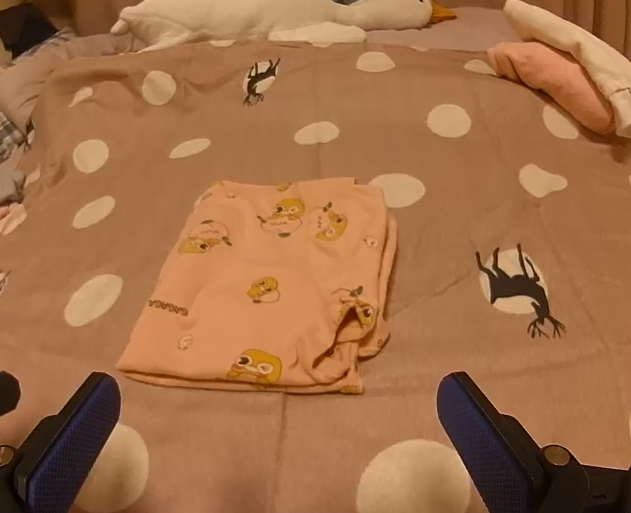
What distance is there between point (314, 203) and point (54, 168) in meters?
0.467

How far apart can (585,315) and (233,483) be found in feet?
0.910

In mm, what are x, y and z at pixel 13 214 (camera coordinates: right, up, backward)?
(-464, 70, -446)

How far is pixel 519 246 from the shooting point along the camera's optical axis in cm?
30.9

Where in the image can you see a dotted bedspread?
[468, 226]

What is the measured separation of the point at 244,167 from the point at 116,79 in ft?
1.160

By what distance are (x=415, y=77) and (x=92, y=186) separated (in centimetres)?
52.3

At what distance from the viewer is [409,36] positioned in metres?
0.745

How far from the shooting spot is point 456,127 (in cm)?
48.5

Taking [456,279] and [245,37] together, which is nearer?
[456,279]

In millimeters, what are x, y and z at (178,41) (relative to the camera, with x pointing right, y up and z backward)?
(-258, 425, -620)

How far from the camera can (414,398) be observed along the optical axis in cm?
21.4

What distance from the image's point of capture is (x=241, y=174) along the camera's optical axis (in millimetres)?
453

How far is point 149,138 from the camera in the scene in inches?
21.89

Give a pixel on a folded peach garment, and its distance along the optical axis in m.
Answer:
(268, 284), 0.279 m

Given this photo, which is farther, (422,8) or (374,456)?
(422,8)

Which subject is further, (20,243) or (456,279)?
(20,243)

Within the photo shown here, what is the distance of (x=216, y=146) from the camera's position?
1.718 ft

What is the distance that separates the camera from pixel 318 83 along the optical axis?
55.1 cm
